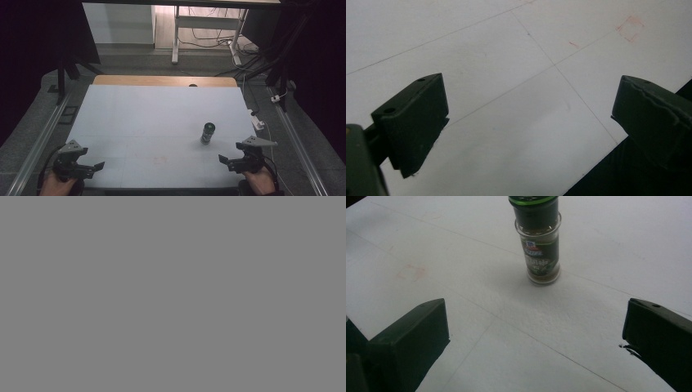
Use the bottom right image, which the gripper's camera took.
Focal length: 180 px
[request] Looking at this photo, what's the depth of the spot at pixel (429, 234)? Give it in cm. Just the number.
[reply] 32.5
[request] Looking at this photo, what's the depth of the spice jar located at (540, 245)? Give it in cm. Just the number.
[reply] 16.2
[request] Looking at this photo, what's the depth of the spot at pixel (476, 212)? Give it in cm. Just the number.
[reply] 33.7
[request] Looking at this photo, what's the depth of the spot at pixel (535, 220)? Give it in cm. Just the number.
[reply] 14.1
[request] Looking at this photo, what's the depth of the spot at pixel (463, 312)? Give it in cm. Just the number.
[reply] 21.9
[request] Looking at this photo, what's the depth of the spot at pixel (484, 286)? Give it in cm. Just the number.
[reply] 23.5
